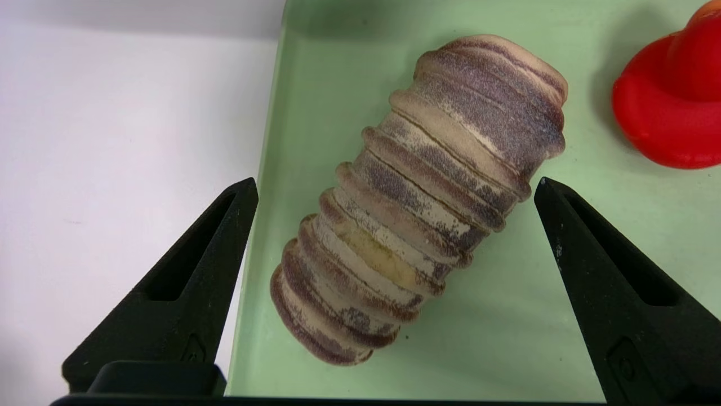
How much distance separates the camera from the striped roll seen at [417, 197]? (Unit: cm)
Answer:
It's 13.7 centimeters away.
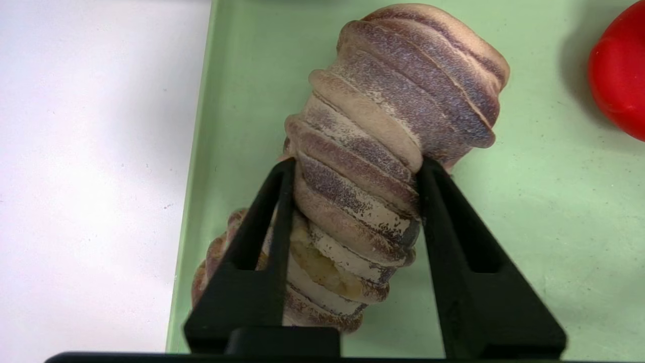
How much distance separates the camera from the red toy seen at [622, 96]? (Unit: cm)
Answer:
It's 10.9 centimeters away.
